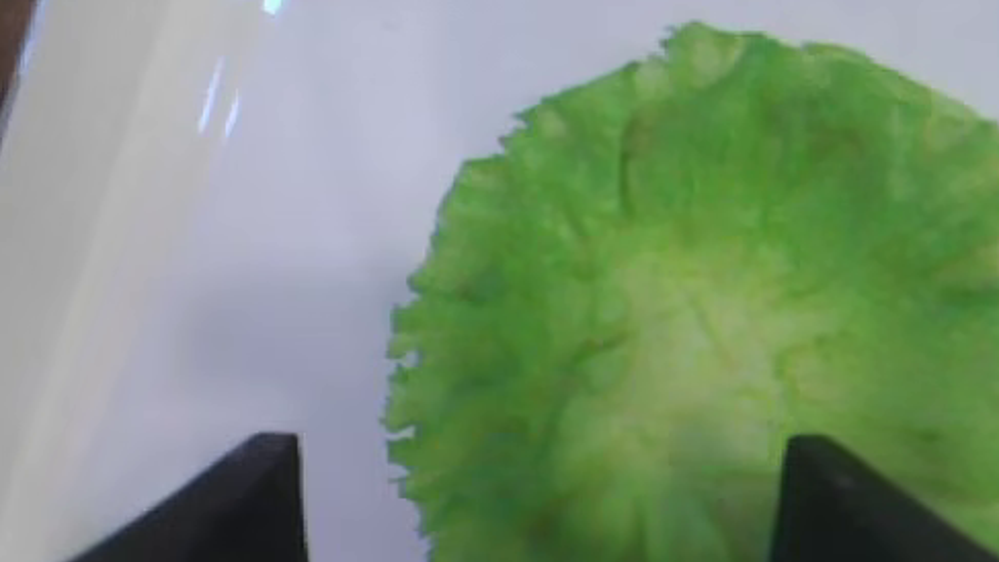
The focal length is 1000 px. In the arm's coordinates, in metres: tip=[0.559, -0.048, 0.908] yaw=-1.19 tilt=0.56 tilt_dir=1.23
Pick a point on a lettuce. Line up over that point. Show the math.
Lettuce: at (743, 355)
Spot straight below the gripper: (664, 447)
Gap right in the picture ≈ 0.013 m
Gap up in the picture ≈ 0.016 m
Picture right, in the arm's axes = (cos(yaw), sin(yaw)) = (cos(-1.19), sin(-1.19)) = (0.372, -0.928)
Picture up, in the arm's axes = (-sin(yaw), cos(yaw)) = (0.928, 0.372)
Move = gap right * picture right + gap up * picture up = 0.013 * (0.372, -0.928) + 0.016 * (0.928, 0.372) = (0.020, -0.006) m
Target = tip + move = (0.559, -0.048) + (0.020, -0.006) = (0.579, -0.054) m
Distance to move = sqrt(0.020^2 + (-0.006)^2) = 0.021 m
Lined up before the move (within 0.02 m)? 0.021 >= 0.02, so no
